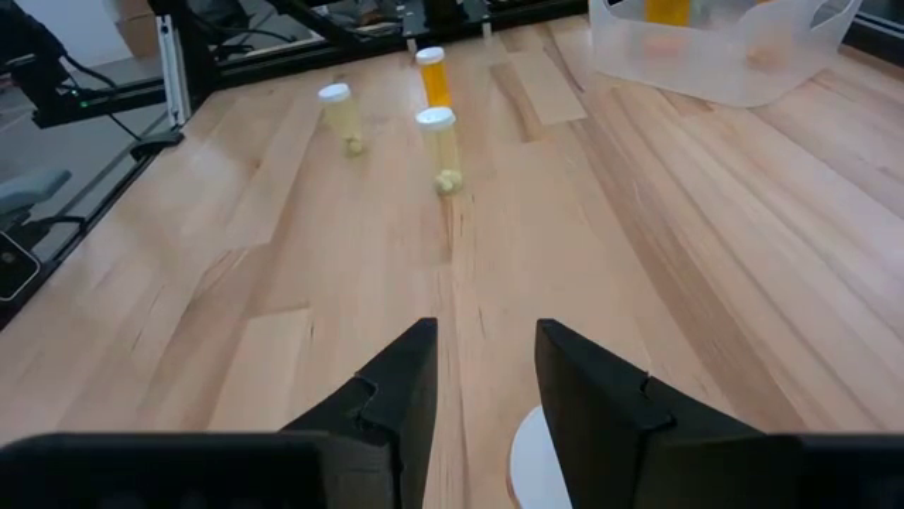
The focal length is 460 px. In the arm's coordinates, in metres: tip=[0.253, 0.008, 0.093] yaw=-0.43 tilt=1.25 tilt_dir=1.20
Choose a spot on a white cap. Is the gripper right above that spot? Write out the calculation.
White cap: pixel (538, 460)
Going straight down, the gripper lands: below the image
Offset right in the image ~ 0.007 m
Offset up in the image ~ 0.021 m
Image right, in the arm's axes = (cos(yaw), sin(yaw)) = (cos(-0.43), sin(-0.43)) = (0.909, -0.417)
Image up, in the arm's axes = (-sin(yaw), cos(yaw)) = (0.417, 0.909)
Move = offset right * image right + offset up * image up = 0.007 * (0.909, -0.417) + 0.021 * (0.417, 0.909) = (0.015, 0.016) m
Target = tip + move = (0.253, 0.008) + (0.015, 0.016) = (0.268, 0.024) m
Length of the move = sqrt(0.015**2 + 0.016**2) = 0.022 m
Lined up (within 0.02 m)? 0.022 >= 0.02, so no
